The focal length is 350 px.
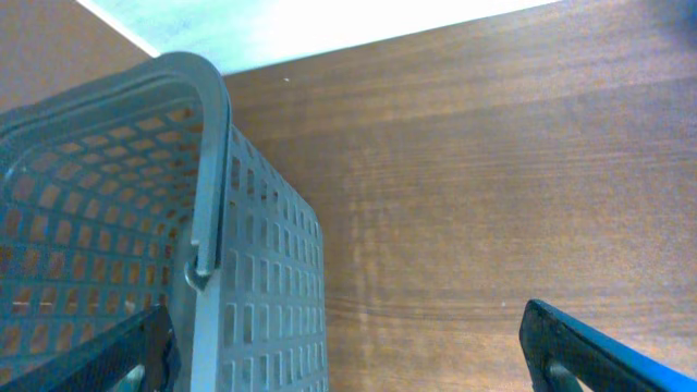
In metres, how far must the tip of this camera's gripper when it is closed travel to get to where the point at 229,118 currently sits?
0.187

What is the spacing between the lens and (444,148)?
47.4 centimetres

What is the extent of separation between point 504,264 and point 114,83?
0.421 metres

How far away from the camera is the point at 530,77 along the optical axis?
1.519ft

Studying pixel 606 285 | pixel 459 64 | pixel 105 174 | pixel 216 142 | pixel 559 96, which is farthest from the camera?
pixel 459 64

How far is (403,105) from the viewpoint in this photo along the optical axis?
1.694 ft

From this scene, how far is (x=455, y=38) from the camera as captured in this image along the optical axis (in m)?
0.520

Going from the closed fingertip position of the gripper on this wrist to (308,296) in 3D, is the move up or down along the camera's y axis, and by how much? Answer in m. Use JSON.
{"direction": "down", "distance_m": 0.077}

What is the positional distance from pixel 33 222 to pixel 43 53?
0.900 ft

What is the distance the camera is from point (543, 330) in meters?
0.085

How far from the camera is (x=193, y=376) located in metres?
0.188

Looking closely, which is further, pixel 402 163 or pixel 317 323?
pixel 402 163

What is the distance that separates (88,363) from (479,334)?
1.308ft

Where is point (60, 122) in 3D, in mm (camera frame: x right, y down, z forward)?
(-255, -65, 307)

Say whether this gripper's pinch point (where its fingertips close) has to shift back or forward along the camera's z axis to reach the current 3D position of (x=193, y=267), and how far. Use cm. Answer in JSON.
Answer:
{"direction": "forward", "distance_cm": 10.7}

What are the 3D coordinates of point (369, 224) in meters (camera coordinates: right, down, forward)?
(0.026, 0.037, 0.477)

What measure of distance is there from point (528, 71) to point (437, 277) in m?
0.297

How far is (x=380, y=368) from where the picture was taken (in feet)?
1.368

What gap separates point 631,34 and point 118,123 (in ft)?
1.925

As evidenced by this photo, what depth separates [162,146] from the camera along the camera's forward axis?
37.3 cm

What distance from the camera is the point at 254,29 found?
56.7cm

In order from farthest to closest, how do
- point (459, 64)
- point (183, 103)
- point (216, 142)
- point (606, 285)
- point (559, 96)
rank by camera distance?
1. point (459, 64)
2. point (559, 96)
3. point (606, 285)
4. point (183, 103)
5. point (216, 142)

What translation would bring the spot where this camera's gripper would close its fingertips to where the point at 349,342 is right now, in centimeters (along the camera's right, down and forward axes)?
(-0.1, 14.7, 34.4)

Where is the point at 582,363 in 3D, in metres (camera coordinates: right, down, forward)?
(0.048, 0.034, 0.072)

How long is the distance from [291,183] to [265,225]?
243 mm

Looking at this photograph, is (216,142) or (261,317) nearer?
(216,142)

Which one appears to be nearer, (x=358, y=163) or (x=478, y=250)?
(x=478, y=250)
